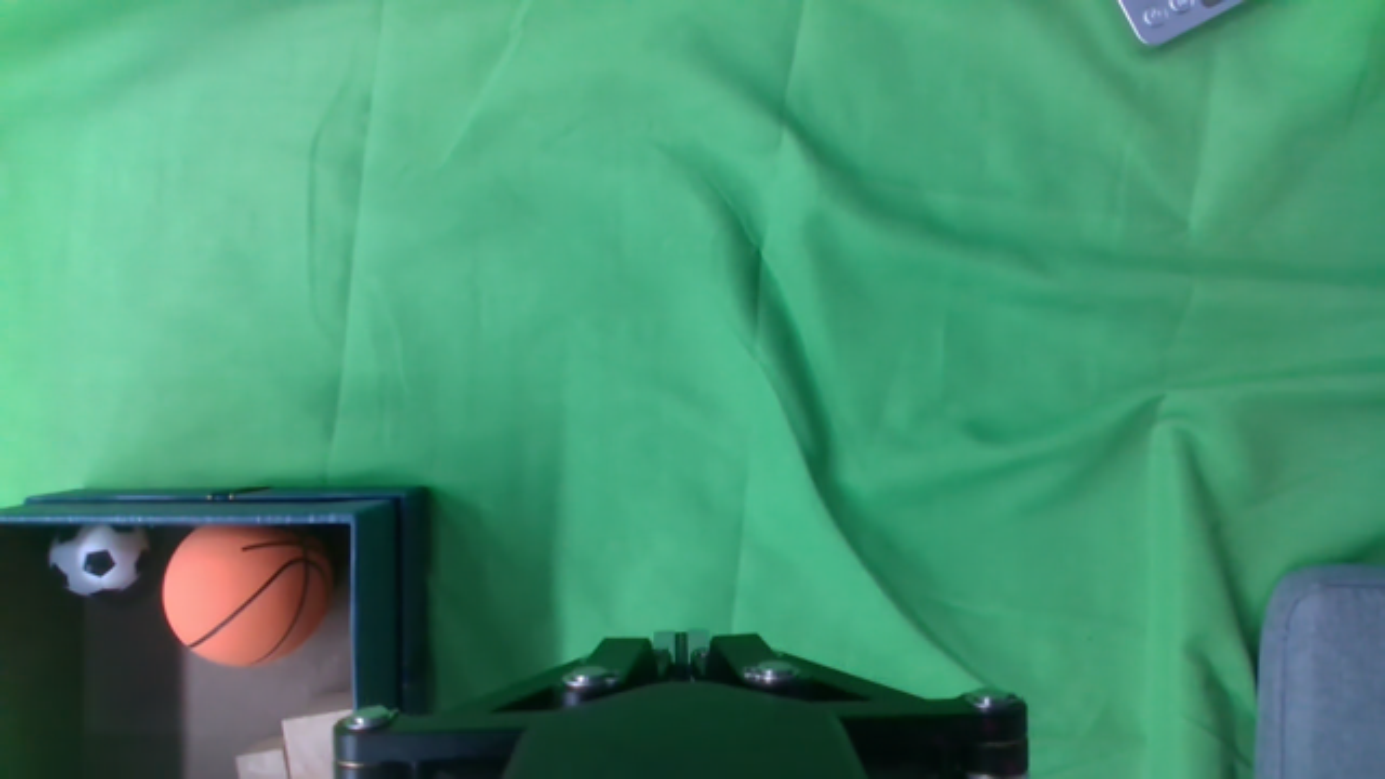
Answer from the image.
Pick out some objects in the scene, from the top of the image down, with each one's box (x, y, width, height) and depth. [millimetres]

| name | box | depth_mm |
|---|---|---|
| dark green box | [0, 489, 431, 290] | 417 |
| small soccer ball | [50, 524, 99, 73] | 376 |
| orange basketball | [162, 526, 171, 140] | 352 |
| gray fabric case | [1255, 565, 130, 214] | 407 |

